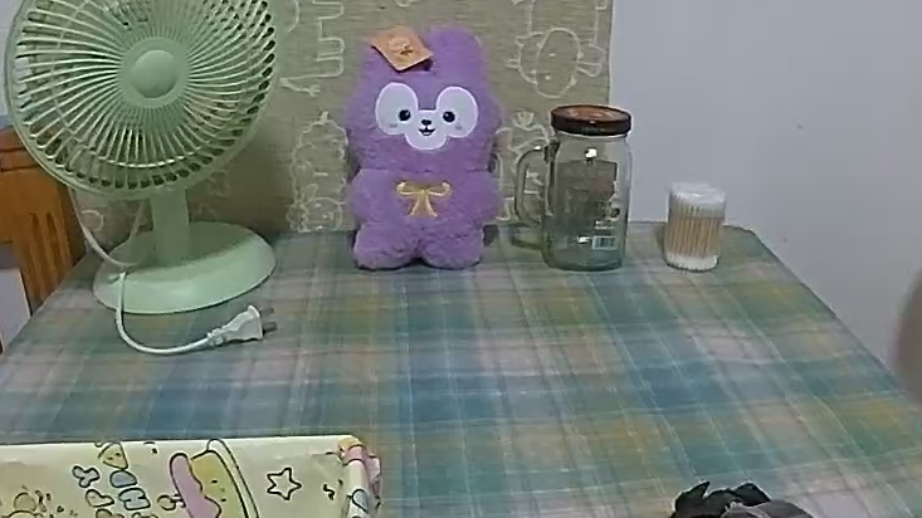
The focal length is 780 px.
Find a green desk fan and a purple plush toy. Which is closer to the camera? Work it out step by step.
Green desk fan: pixel (141, 54), depth ≈ 49.3 cm
Purple plush toy: pixel (420, 128), depth ≈ 66.4 cm
Depths: 49.3 < 66.4
Closer to the camera: green desk fan
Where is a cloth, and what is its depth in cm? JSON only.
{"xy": [540, 413], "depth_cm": 49.8}
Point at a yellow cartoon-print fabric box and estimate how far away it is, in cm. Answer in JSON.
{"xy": [210, 514], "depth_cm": 31.2}
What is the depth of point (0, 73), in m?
0.67
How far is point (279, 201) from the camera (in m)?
0.77
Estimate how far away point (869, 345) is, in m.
0.91
